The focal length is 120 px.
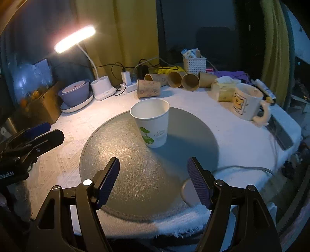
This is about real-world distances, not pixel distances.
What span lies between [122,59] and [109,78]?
4.41 inches

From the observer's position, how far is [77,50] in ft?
1.199

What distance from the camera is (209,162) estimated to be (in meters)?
0.202

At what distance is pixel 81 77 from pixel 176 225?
0.652m

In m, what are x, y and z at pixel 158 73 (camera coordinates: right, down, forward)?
(0.026, -0.258, 0.534)

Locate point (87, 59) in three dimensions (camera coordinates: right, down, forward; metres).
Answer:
(-0.289, -0.296, 0.411)

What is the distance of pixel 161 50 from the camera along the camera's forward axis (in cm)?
53.8

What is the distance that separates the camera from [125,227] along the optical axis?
131mm

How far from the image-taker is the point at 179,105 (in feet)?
1.219

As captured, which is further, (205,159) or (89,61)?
(89,61)

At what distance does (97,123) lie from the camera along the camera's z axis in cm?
34.6

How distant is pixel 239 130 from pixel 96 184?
323 millimetres

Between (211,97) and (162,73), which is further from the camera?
(162,73)

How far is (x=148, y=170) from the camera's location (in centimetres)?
20.8

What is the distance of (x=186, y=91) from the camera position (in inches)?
17.50

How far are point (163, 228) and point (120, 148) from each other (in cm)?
18.6

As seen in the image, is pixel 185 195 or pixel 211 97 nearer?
pixel 185 195
